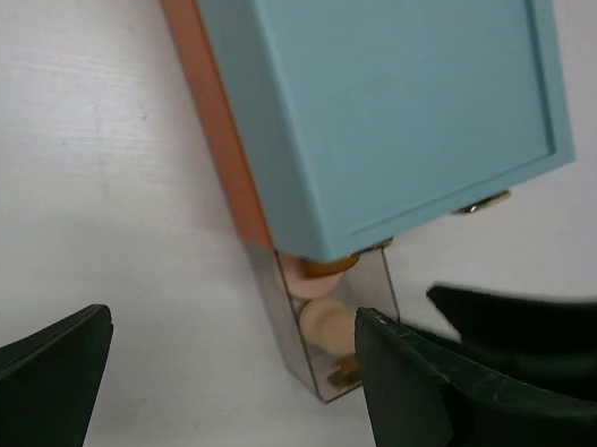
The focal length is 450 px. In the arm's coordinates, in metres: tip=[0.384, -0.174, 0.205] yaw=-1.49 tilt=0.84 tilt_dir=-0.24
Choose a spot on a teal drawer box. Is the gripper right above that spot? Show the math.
Teal drawer box: at (389, 109)
Spot straight below the gripper: (155, 264)
Offset right in the image ~ 0.092 m
Offset up in the image ~ 0.086 m
Image right, in the arm's axes = (cos(yaw), sin(yaw)) = (cos(-1.49), sin(-1.49)) = (0.081, -0.997)
Image up, in the arm's axes = (-sin(yaw), cos(yaw)) = (0.997, 0.081)
Move = offset right * image right + offset up * image up = 0.092 * (0.081, -0.997) + 0.086 * (0.997, 0.081) = (0.093, -0.085) m
New position = tip + move = (0.384, -0.174) + (0.093, -0.085) = (0.477, -0.259) m
Distance to move = sqrt(0.093**2 + (-0.085)**2) = 0.126 m
Lined up (within 0.02 m)? 0.126 >= 0.02, so no
